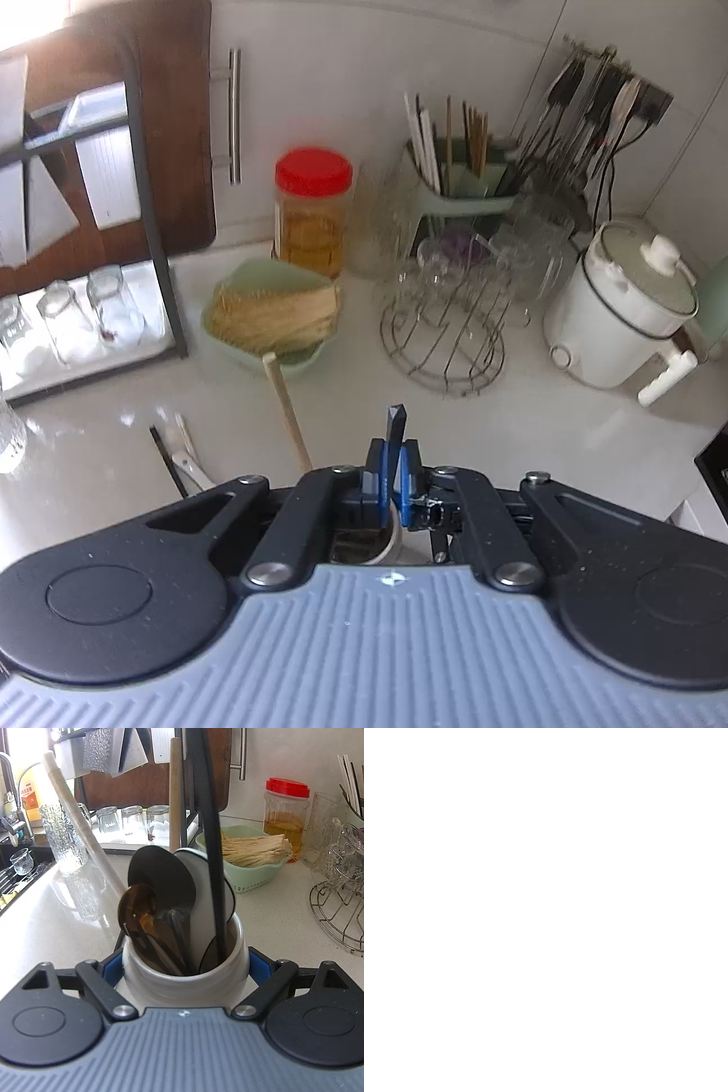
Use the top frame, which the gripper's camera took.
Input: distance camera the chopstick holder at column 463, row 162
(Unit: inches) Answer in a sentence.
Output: The chopstick holder at column 463, row 162 has a depth from the camera of 21in.
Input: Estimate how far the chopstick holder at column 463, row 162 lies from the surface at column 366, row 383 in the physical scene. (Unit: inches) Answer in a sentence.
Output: The segment joining the surface at column 366, row 383 and the chopstick holder at column 463, row 162 has a length of 13in.
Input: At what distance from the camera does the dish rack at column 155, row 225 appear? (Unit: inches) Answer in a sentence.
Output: The camera is separated from the dish rack at column 155, row 225 by 12in.
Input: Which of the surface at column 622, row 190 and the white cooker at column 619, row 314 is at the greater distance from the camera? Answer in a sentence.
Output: Of the pair the surface at column 622, row 190 and the white cooker at column 619, row 314, the one farther out is the surface at column 622, row 190.
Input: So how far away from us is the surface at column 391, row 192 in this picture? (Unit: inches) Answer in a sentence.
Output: The surface at column 391, row 192 lies at roughly 21in from the camera.
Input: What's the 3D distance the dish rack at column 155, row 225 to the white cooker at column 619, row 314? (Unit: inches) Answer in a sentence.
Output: The estimated distance from the white cooker at column 619, row 314 to the dish rack at column 155, row 225 is 20in.
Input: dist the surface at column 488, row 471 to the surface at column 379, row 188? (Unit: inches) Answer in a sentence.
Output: The estimated distance from the surface at column 379, row 188 to the surface at column 488, row 471 is 15in.
